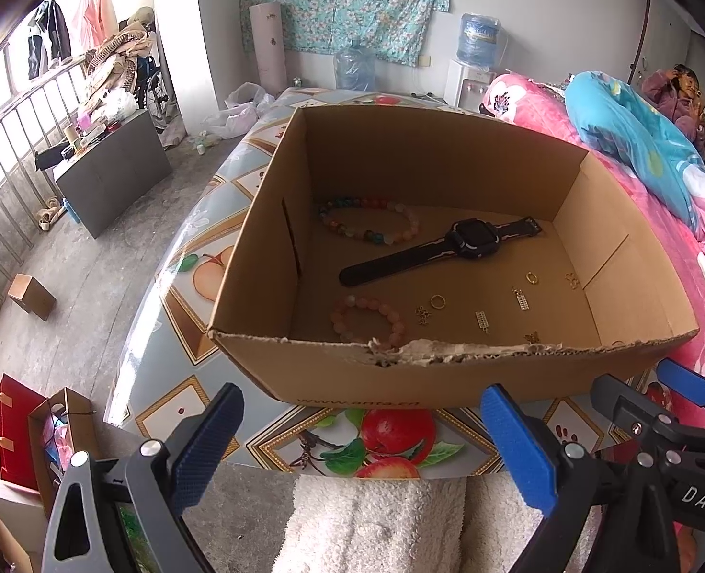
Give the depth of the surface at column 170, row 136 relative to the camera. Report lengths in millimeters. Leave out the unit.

1449

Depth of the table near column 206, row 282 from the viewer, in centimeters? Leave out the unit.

24.5

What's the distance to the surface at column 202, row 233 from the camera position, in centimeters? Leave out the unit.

28.2

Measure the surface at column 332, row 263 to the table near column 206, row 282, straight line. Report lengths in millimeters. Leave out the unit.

118

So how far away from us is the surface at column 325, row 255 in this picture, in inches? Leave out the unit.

10.5

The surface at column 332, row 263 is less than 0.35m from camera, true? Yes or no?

yes

